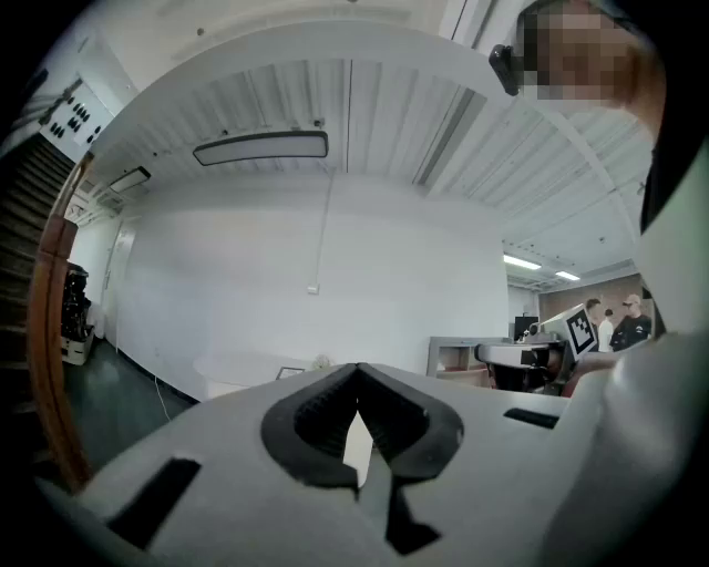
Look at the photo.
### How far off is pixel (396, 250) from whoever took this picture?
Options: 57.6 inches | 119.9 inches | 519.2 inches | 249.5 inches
57.6 inches

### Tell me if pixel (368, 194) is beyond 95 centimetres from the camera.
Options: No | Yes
Yes

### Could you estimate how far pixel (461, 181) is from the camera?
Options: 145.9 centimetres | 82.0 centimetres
145.9 centimetres

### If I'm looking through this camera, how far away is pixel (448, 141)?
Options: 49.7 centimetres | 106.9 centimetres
106.9 centimetres

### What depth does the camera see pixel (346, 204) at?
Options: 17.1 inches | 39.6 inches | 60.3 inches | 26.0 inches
60.3 inches

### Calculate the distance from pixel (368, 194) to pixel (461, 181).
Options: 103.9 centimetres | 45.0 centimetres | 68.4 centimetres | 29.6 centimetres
103.9 centimetres

